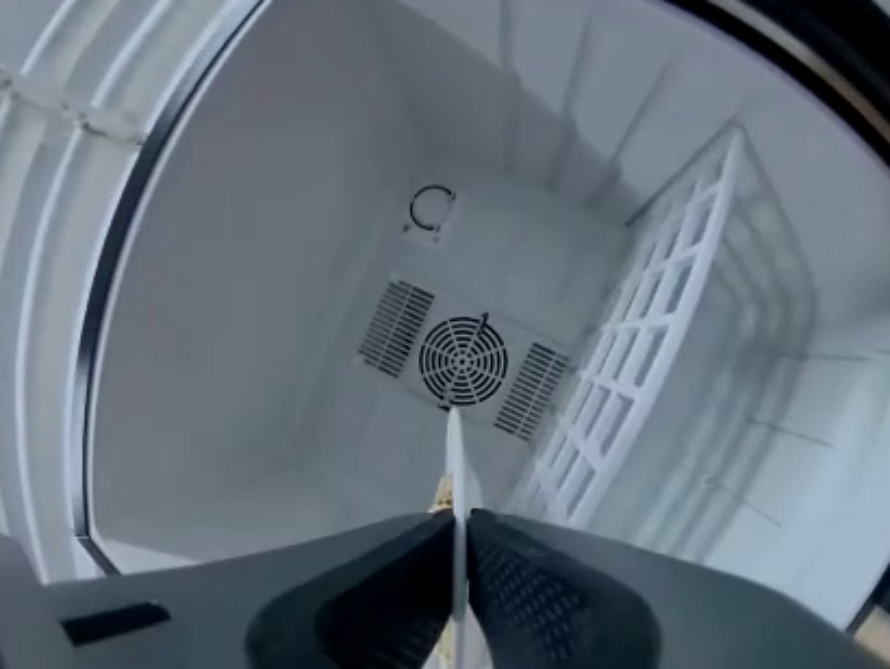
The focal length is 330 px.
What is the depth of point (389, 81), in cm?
19.3
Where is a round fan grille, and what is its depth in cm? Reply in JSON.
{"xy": [461, 359], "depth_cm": 30.3}
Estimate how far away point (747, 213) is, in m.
0.164
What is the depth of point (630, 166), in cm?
19.1
